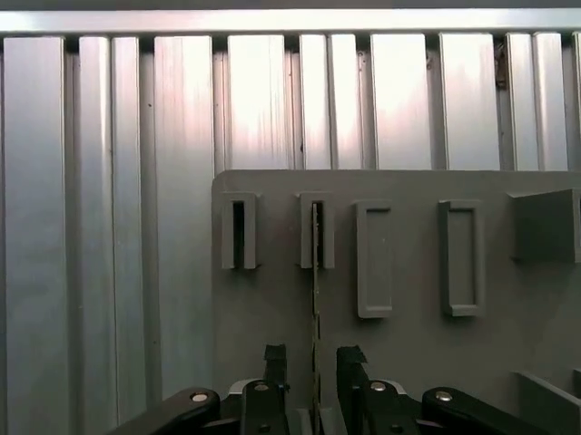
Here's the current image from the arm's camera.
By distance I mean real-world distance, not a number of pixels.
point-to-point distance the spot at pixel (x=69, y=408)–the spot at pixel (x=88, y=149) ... 14 centimetres
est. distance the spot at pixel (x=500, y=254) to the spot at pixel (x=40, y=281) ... 24 centimetres
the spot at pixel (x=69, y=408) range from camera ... 19 centimetres
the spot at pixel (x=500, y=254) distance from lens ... 19 centimetres
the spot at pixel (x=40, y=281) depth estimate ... 19 centimetres
